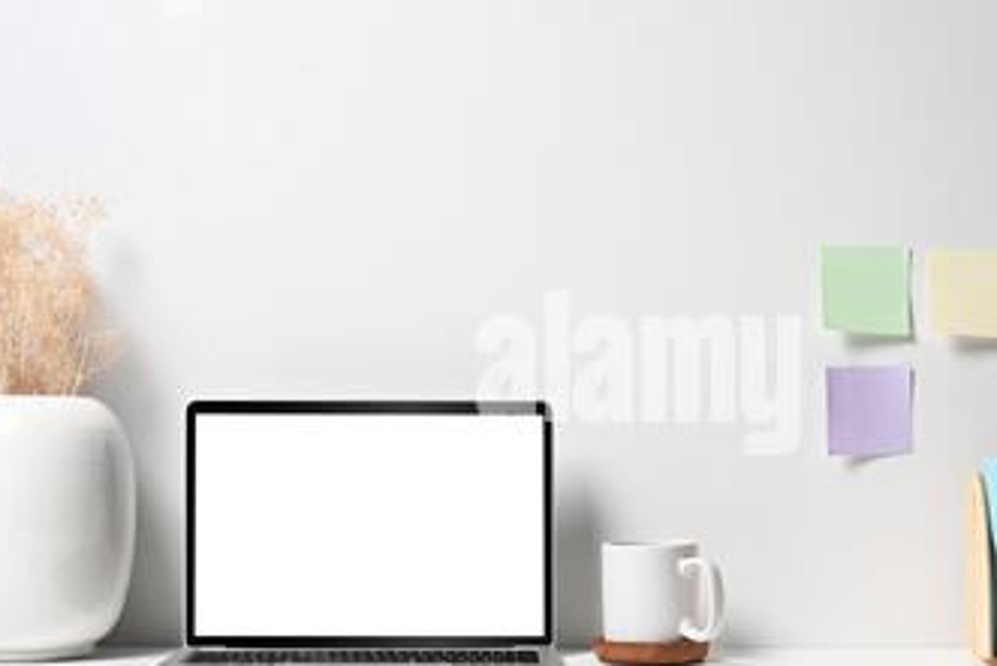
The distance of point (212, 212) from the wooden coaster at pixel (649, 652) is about 0.53 meters.
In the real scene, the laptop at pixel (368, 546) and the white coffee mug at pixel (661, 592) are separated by 0.24 meters, point to point.
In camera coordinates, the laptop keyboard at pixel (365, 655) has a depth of 2.13 meters.
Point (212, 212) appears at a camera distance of 2.26 meters.
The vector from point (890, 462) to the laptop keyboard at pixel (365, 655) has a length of 0.48 meters.
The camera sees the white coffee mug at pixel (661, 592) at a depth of 2.15 meters.
